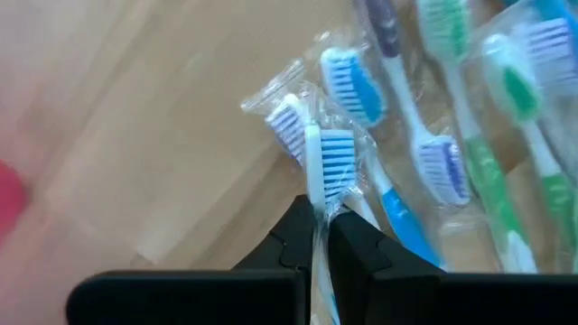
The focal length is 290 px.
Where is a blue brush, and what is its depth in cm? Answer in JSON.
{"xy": [352, 85], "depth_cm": 11.4}
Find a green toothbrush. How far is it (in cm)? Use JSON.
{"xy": [444, 13], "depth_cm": 11.1}
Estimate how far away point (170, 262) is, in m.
0.16
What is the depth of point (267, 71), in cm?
12.5
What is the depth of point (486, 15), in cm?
11.6
